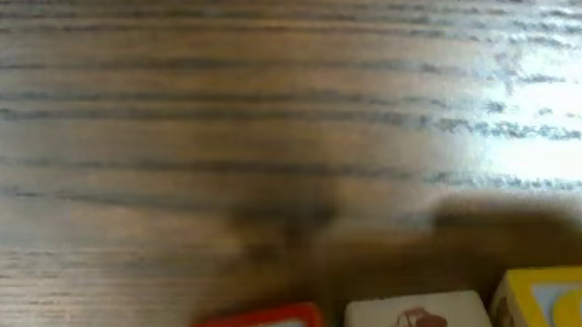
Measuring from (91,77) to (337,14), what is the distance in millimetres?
37

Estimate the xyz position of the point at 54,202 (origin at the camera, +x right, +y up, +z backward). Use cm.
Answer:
(-4.2, -0.7, -9.5)

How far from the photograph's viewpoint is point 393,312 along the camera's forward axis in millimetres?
111

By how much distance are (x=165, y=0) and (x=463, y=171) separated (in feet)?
0.192

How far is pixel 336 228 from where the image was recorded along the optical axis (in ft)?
0.342

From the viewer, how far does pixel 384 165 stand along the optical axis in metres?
0.095

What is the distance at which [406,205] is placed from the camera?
0.102m

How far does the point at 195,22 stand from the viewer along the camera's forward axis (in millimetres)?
76

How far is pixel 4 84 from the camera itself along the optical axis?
0.263 feet

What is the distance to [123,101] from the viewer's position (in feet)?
0.274

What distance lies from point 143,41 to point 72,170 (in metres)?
0.028

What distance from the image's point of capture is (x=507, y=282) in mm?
107

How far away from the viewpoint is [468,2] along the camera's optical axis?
78 millimetres

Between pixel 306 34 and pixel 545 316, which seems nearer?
pixel 306 34

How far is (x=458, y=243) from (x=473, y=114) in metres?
0.031

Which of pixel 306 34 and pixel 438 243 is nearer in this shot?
pixel 306 34

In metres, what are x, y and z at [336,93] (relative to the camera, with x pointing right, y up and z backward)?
(0.007, 0.011, -0.085)

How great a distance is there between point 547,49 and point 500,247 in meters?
0.044

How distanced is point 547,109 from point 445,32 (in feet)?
0.081

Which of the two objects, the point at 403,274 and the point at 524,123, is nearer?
the point at 524,123

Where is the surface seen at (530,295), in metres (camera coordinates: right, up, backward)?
(0.046, -0.025, -0.104)
